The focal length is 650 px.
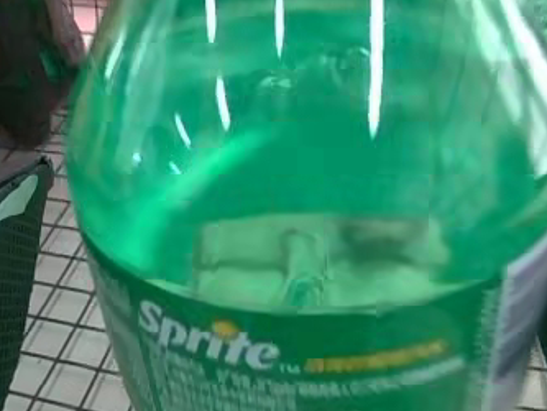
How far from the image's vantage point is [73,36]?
0.26 metres

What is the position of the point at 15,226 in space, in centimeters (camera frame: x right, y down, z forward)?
(-3.3, 0.3, 8.0)

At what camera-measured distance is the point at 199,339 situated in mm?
65

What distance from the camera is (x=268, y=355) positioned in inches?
2.51

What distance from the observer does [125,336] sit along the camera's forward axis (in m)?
0.07

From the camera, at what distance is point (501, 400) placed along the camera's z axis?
80 mm

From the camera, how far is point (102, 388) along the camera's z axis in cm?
18.4

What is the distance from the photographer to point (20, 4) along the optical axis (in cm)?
22.1

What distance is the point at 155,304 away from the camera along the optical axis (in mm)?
65

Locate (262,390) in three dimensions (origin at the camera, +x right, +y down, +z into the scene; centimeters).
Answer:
(-0.1, 1.8, 6.7)

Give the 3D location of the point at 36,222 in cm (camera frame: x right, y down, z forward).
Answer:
(-3.3, 0.2, 8.7)

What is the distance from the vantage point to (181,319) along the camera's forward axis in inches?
2.53
